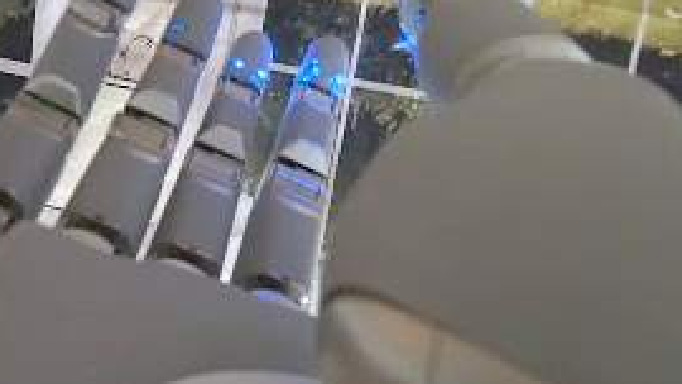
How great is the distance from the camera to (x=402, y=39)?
0.439 metres

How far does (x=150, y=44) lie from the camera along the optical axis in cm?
42.8

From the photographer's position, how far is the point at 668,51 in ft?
1.454

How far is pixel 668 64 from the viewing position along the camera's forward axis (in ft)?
1.458

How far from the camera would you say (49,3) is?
0.418m
